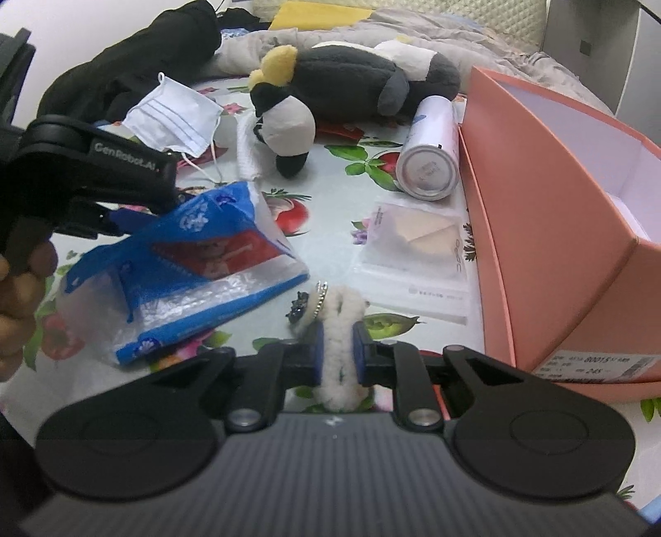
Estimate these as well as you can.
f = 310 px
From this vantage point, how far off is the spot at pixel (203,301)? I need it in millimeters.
173 millimeters

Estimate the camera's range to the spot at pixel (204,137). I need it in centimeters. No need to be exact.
31 centimeters

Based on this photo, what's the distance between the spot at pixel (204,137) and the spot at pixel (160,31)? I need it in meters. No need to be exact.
0.43 meters

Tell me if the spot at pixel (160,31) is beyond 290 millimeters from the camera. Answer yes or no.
yes

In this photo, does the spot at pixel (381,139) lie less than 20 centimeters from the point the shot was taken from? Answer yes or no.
no

